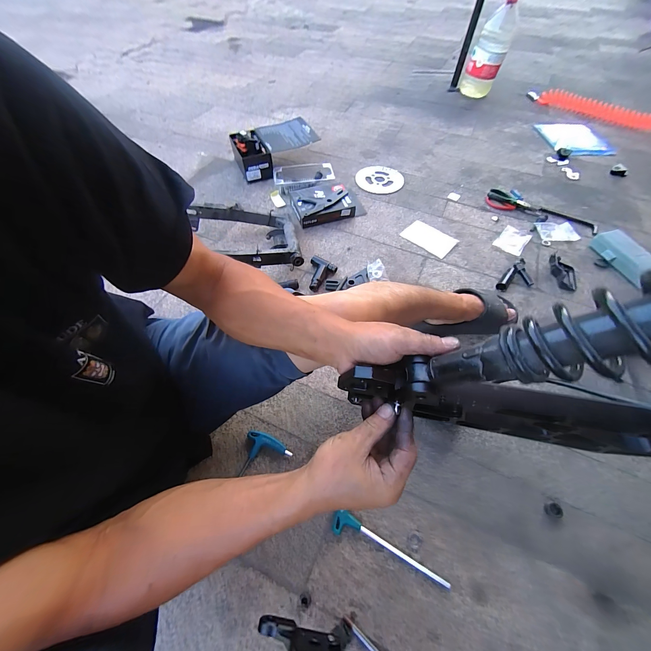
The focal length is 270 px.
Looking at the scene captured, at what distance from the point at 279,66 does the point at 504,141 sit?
4.133 feet

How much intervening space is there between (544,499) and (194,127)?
1.653 meters

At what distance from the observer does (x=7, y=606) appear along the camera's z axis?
0.183 meters

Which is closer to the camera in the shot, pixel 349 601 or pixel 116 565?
pixel 116 565

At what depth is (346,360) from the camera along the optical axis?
291 millimetres

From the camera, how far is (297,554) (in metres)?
0.444

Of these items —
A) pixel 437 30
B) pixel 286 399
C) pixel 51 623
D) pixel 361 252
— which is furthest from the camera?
pixel 437 30

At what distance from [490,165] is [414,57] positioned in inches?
46.71

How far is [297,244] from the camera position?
753mm

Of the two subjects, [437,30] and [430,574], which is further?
[437,30]

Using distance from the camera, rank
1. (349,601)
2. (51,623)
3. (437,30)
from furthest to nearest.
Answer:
(437,30)
(349,601)
(51,623)

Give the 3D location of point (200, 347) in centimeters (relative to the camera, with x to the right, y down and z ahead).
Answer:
(-17.3, 3.1, 37.9)

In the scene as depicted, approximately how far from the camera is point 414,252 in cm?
80.0

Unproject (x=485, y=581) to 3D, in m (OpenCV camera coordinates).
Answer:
(0.247, 0.396, 0.424)

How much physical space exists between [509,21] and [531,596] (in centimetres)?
186.9

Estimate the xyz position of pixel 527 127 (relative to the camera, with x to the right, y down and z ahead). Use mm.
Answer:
(893, -876, 1210)

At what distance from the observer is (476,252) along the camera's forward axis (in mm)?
801

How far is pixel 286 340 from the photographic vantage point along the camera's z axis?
31.2 cm

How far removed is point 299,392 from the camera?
0.585 metres

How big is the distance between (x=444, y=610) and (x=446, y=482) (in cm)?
17.1

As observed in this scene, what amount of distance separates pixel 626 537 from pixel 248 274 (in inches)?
28.94

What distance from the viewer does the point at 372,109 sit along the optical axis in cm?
125.5
